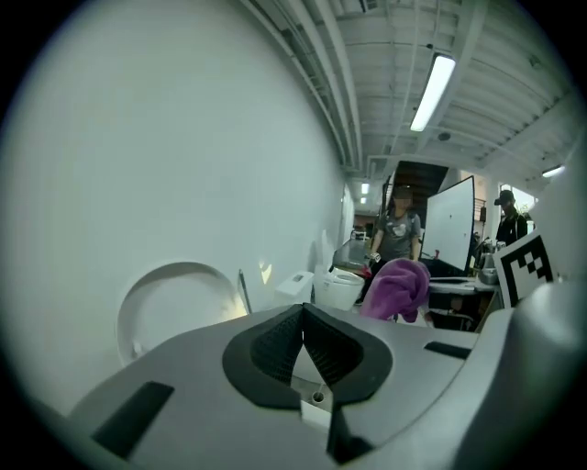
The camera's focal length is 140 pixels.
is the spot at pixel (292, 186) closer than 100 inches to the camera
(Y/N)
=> Y
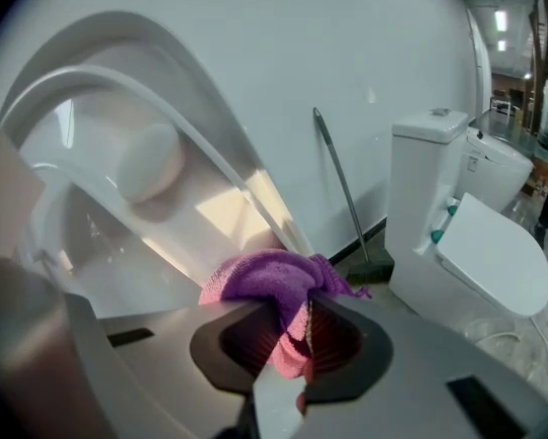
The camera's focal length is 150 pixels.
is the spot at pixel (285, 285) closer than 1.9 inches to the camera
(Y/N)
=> N
